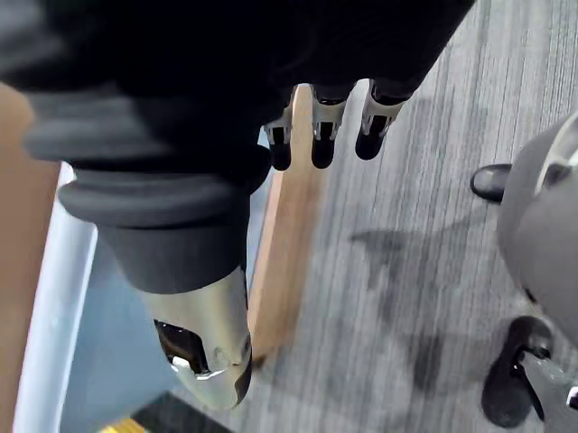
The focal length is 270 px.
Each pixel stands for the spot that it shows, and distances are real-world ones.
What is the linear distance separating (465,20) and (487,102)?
174mm

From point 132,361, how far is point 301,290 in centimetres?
40.9

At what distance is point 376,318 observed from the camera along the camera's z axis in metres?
0.546

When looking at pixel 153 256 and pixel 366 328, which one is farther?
pixel 366 328

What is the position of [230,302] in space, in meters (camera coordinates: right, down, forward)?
(-0.014, 0.021, 0.076)

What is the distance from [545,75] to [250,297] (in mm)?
635

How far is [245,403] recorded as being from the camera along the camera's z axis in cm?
65.5

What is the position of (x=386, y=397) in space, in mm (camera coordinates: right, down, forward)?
(202, 333, 528)

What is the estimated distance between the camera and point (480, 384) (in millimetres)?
470

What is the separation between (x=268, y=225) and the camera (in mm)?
447

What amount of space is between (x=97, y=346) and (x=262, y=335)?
0.319m

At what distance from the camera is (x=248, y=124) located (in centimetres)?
5.8

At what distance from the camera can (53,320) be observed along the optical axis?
0.516ft

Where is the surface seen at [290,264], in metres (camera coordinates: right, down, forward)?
(0.016, 0.077, 0.534)

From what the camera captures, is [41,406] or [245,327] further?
[41,406]

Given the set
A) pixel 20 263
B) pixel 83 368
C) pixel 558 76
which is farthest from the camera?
pixel 558 76

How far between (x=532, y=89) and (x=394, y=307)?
457 mm

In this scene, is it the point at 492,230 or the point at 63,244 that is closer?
the point at 63,244

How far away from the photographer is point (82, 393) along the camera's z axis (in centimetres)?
19.0

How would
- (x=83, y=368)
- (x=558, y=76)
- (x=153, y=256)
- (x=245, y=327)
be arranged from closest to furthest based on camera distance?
(x=153, y=256) < (x=245, y=327) < (x=83, y=368) < (x=558, y=76)

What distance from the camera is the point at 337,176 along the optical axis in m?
0.600

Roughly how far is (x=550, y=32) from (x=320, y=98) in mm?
637

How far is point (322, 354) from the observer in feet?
1.916
